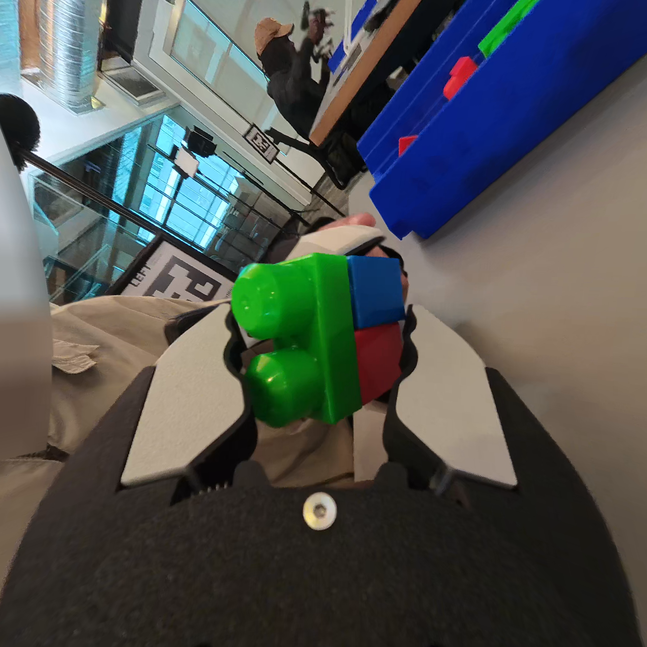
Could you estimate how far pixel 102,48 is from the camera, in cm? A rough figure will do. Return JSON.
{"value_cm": 342}
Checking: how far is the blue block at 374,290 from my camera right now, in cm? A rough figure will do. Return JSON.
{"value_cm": 12}
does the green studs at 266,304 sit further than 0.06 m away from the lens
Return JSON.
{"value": true}
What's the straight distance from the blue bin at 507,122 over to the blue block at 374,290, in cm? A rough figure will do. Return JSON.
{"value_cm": 27}
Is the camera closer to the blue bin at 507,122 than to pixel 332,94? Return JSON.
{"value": true}
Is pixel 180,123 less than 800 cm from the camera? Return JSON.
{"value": true}
